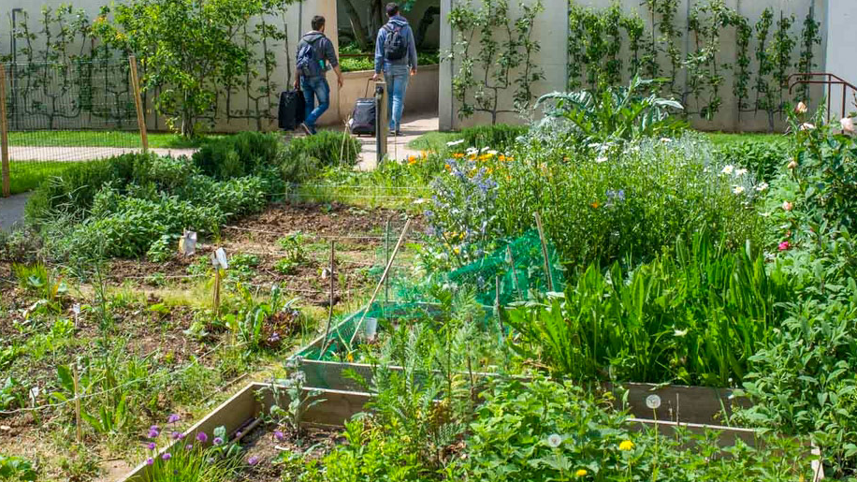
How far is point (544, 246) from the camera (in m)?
4.453
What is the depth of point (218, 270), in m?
5.059
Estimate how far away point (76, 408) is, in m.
3.783
